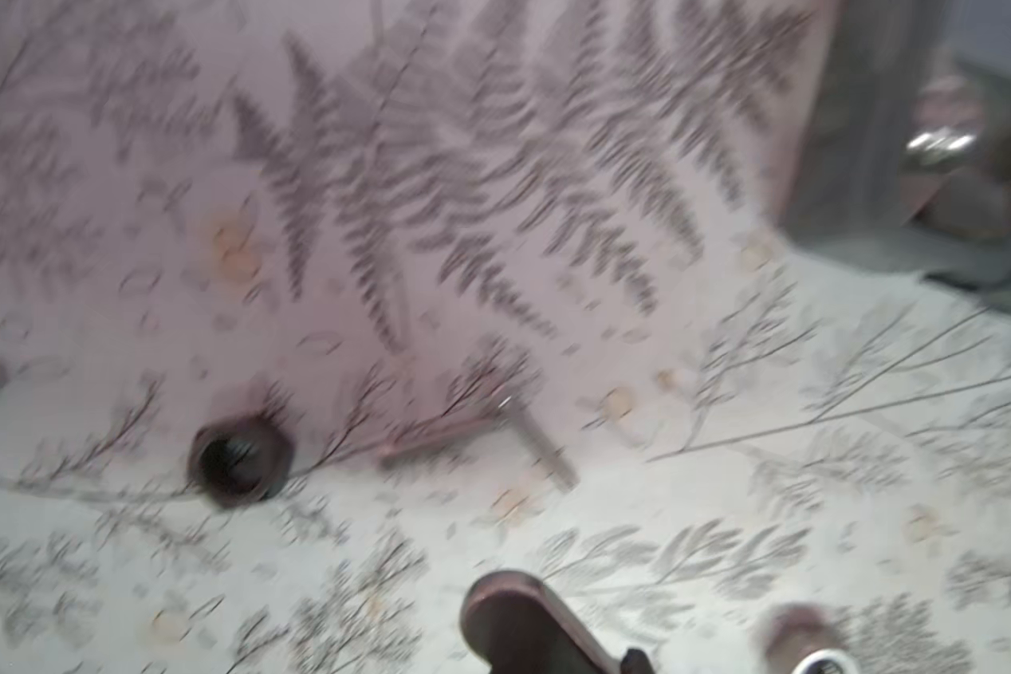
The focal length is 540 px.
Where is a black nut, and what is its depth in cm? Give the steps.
Position in the image: (240, 453)
Edges: (231, 419), (251, 503)
Span in pixels = √((251 - 231)² + (503 - 419)²) = 86 px
True span ≈ 2.1 cm
Distance from the camera = focal length · true span / span in pixels = 540 · 2.1 / 86 = 13.2 cm
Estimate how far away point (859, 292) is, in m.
0.16
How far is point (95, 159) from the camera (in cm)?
13.3
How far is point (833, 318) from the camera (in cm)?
16.1
